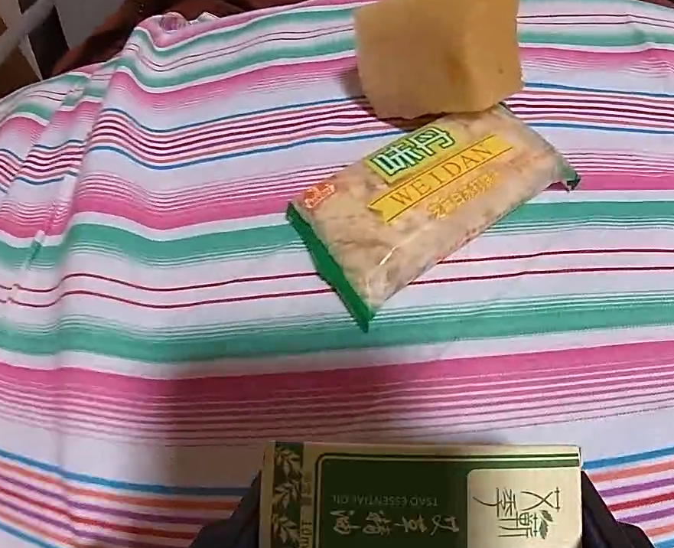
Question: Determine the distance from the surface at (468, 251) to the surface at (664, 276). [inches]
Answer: They're about 3.0 inches apart.

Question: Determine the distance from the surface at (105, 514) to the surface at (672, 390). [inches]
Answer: They're about 7.7 inches apart.

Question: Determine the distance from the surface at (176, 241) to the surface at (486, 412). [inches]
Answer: They're about 5.6 inches apart.

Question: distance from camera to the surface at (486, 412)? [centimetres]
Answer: About 13.2 centimetres.

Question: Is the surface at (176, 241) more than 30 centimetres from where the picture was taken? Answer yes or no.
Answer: no

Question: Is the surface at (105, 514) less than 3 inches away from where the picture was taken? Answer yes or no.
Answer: no

